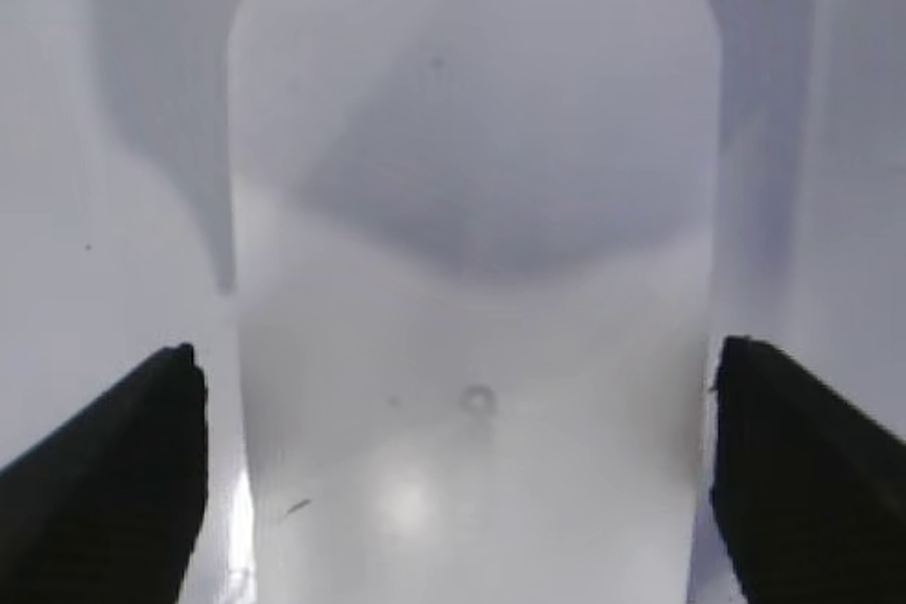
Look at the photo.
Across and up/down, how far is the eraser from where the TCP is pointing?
Right by 0.2 cm, up by 1.6 cm.

